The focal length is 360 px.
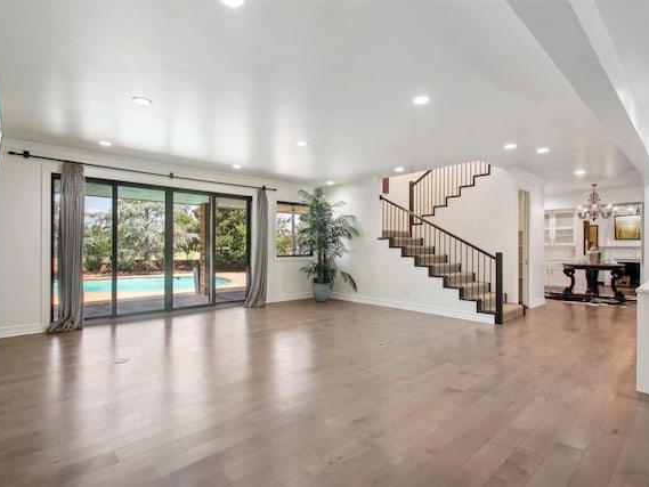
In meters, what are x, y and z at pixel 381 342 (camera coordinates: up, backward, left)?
(-1.27, -4.63, -0.73)

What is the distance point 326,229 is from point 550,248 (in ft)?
26.8

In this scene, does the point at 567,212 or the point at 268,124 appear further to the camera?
the point at 567,212

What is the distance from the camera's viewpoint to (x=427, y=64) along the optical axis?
281 cm

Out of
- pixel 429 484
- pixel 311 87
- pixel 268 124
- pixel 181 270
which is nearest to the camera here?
pixel 429 484

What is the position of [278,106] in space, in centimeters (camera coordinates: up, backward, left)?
(140, -367, 47)

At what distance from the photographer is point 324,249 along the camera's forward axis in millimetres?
7854

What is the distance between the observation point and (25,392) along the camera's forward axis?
2.96 metres

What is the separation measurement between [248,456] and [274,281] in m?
5.82

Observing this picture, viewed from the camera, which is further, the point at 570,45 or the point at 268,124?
the point at 268,124

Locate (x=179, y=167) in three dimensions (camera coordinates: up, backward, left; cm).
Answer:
(137, -638, 260)

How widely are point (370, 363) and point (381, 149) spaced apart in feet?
10.2

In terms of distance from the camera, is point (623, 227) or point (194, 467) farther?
point (623, 227)

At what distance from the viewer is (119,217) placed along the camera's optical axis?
582 cm

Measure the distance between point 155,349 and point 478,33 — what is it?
440 cm

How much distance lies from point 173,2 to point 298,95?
145cm

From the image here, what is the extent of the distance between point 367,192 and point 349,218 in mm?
730

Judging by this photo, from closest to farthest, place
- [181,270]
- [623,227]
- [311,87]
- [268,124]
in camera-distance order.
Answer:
1. [311,87]
2. [268,124]
3. [181,270]
4. [623,227]

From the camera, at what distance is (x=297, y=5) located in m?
2.13

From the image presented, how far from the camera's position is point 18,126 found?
4.22 meters

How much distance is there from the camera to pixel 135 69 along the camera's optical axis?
9.43 feet

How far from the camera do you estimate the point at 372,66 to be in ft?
9.37

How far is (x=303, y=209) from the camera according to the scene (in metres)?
8.56
